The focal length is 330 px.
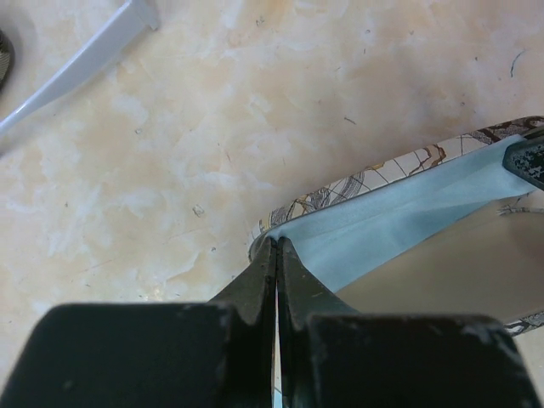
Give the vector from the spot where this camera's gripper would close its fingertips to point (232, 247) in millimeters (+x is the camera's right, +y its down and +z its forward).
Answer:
(-27, 6, 48)

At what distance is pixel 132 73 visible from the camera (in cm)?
20.6

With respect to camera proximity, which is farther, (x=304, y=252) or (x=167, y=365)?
(x=304, y=252)

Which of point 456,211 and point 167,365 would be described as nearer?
point 167,365

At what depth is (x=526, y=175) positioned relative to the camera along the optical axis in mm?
142

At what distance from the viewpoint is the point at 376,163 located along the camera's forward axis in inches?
7.68

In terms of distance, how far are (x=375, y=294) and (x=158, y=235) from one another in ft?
0.423

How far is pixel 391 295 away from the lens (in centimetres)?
17.2

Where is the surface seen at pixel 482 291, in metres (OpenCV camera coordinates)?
(0.101, 0.043, 0.161)

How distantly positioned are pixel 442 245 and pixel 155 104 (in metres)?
0.187

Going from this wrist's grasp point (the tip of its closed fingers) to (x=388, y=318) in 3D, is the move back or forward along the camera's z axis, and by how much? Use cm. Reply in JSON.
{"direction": "back", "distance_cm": 11.6}

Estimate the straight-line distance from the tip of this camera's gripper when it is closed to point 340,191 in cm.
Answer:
3.7

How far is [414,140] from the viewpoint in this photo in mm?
195

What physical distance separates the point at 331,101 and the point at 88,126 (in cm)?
15.1

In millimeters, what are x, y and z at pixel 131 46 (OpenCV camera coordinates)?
(-91, -99, 207)

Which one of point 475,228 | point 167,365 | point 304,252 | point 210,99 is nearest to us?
point 167,365

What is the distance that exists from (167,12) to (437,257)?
217 millimetres

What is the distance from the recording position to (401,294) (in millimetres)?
171

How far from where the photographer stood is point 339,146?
0.197 metres

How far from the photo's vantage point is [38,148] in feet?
0.677

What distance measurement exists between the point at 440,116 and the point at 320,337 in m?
0.198

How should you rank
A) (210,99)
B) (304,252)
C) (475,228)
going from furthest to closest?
(210,99) → (475,228) → (304,252)

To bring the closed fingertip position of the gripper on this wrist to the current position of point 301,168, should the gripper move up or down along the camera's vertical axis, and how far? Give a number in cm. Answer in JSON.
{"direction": "up", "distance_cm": 4.0}

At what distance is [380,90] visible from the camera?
0.647 feet

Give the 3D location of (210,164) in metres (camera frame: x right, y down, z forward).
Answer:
(-0.040, -0.024, 0.200)

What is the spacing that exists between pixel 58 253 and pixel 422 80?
0.803 ft

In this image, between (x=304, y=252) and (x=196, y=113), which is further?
(x=196, y=113)
